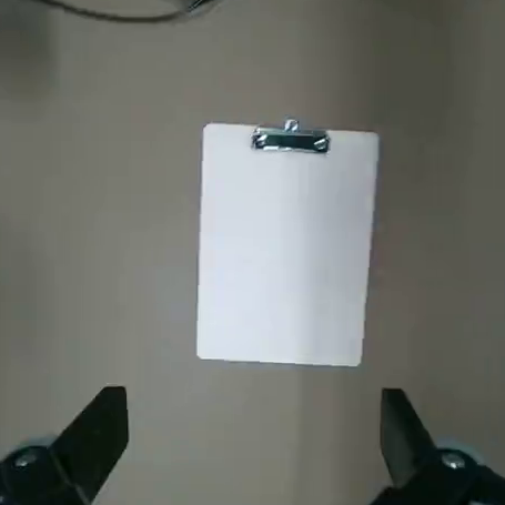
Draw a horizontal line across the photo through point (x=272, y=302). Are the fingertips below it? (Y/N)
Y

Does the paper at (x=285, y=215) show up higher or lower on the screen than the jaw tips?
higher

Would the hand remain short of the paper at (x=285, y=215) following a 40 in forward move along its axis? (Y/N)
N

